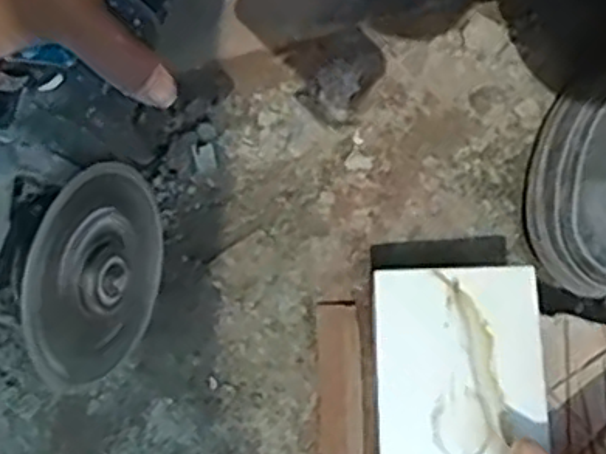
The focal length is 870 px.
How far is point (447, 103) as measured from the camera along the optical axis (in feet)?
1.888

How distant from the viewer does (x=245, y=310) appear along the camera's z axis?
0.530 meters

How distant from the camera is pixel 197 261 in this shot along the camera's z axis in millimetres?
547

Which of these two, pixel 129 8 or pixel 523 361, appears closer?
pixel 129 8

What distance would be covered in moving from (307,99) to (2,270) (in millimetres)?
279

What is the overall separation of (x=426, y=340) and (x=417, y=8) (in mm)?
225

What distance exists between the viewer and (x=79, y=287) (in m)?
0.352

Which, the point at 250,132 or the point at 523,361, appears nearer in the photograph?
the point at 523,361

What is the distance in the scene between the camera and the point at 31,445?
0.509 metres

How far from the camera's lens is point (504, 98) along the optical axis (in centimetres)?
57.3

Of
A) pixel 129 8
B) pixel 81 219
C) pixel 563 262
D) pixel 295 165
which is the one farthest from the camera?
pixel 295 165

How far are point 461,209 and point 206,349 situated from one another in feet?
0.607

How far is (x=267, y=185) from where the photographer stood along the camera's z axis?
571 millimetres

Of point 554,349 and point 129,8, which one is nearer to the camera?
point 129,8

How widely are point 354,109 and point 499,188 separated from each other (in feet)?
0.356

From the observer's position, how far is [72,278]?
13.74 inches

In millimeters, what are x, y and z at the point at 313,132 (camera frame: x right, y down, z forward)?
(7, -63, 575)

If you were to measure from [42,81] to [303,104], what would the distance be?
9.36 inches

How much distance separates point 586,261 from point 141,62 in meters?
0.288

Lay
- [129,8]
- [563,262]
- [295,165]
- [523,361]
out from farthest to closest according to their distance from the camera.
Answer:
[295,165]
[563,262]
[523,361]
[129,8]

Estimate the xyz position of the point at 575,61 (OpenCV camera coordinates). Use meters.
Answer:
(0.180, -0.109, 0.568)

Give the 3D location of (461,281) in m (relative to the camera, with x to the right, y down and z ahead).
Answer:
(0.087, 0.030, 0.472)

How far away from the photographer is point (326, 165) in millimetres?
568
